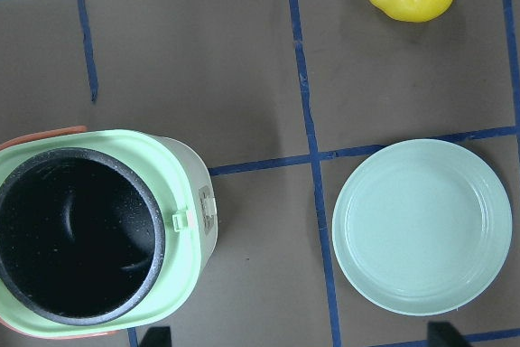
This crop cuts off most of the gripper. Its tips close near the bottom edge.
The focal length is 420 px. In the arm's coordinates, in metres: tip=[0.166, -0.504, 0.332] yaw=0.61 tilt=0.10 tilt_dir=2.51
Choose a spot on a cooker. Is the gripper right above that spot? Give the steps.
Cooker: pixel (84, 235)
Going straight down, the gripper lands at: (286, 225)
Offset right in the image ≈ -0.212 m
Offset up in the image ≈ 0.002 m
Image right, in the arm's axes = (cos(yaw), sin(yaw)) = (cos(0.61), sin(0.61)) = (0.820, 0.573)
Image up, in the arm's axes = (-sin(yaw), cos(yaw)) = (-0.573, 0.820)
Move = offset right × image right + offset up × image up = -0.212 × (0.820, 0.573) + 0.002 × (-0.573, 0.820) = (-0.175, -0.120) m
Goal = tip + move = (0.166, -0.504) + (-0.175, -0.120) = (-0.009, -0.624) m
Length of the move = √((-0.175)² + (-0.120)²) = 0.212 m
Lined up (within 0.02 m)? 0.212 ≥ 0.02, so no
